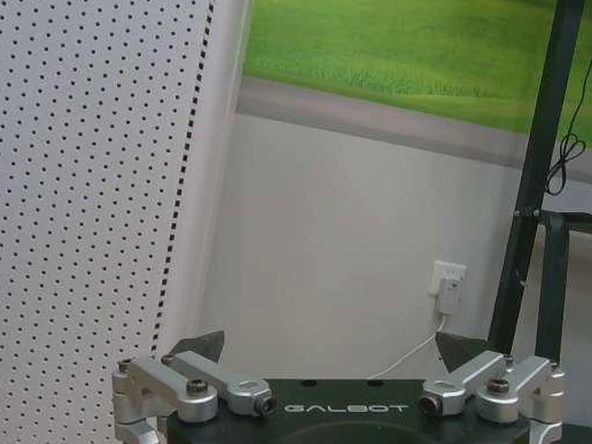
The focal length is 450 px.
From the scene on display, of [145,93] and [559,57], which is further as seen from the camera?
[559,57]

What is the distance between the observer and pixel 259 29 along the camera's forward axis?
1007mm

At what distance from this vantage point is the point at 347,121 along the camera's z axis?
103.3 centimetres

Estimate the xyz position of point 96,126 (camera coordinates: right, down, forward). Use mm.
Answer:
(-229, -110, 524)

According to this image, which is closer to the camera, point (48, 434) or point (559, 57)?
point (48, 434)

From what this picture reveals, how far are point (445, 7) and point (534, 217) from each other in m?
0.53

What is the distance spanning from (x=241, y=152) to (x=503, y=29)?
0.68 metres

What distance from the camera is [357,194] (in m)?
1.04

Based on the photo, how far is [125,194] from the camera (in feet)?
1.74

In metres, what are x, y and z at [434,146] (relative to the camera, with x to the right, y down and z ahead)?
(0.326, -0.178, 1.052)

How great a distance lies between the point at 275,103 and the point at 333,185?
0.23 m

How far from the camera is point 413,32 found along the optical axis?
1036mm

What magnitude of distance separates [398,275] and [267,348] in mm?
353

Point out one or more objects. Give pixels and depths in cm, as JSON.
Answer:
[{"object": "wall socket", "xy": [449, 277], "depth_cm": 106.0}]

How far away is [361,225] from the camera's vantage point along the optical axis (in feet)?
3.44

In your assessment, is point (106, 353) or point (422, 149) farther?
point (422, 149)

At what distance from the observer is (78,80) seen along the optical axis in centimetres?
52.1

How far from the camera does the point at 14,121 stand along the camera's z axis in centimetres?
51.7
